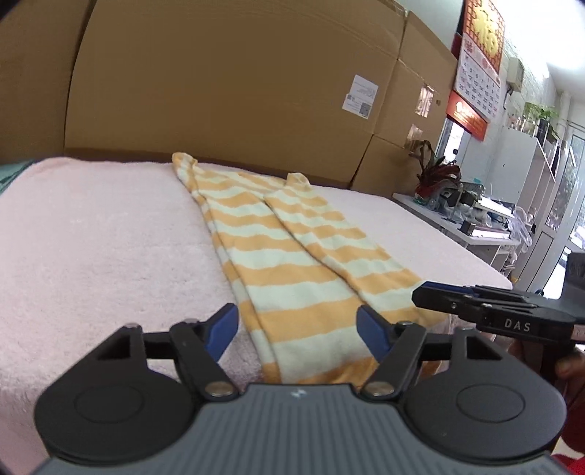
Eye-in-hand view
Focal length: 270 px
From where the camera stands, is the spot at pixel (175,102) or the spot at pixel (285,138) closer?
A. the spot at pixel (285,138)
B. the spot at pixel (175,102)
B
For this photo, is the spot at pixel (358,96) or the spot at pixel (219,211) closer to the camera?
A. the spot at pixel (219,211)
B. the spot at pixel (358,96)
A
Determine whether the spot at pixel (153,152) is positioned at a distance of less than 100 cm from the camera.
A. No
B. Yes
B
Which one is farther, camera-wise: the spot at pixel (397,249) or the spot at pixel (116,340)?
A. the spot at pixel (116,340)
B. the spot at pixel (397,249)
B
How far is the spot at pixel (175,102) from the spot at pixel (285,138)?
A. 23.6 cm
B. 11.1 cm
A
